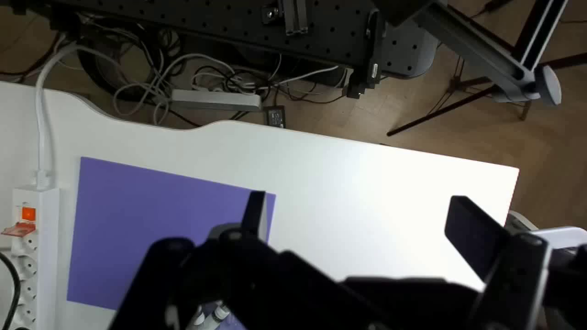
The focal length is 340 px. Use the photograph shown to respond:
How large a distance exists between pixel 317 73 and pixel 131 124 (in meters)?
0.90

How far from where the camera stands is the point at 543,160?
1.44 m

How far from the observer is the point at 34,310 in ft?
1.81

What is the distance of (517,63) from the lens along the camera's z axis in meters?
0.33

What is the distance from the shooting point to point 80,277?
583 millimetres

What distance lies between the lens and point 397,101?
142.2 centimetres

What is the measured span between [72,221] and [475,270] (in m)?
0.63

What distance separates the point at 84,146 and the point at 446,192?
23.60 inches

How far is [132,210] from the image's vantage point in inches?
22.23

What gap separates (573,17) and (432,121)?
0.65 meters

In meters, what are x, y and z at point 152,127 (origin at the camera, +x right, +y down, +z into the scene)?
(-0.231, -0.064, 0.544)

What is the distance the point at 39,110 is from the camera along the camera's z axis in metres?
0.54

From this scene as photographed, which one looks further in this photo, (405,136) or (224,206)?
(405,136)

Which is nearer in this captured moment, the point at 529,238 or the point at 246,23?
the point at 529,238

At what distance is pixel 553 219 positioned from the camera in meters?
1.48

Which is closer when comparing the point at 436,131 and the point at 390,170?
the point at 390,170

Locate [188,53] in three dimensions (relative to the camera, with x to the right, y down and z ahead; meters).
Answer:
(-0.417, -0.445, 1.315)
